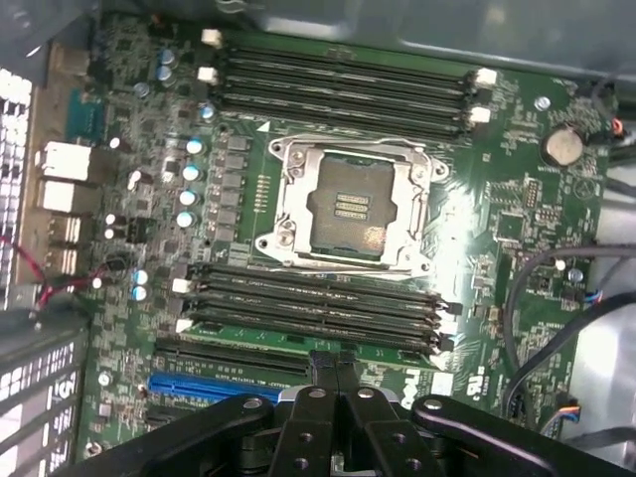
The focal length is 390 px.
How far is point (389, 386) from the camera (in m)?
0.23
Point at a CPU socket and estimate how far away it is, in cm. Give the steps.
Position in the image: (352, 196)
Edge pixels: (278, 195), (425, 213)
Apparent size = √((425 − 278)² + (213 − 195)²) = 148 px
Real size ≈ 8.5 cm
Distance from the camera = focal length × real size / apparent size = 390 × 8.5 / 148 = 22.4 cm
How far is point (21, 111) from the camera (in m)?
0.18
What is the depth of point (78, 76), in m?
0.21
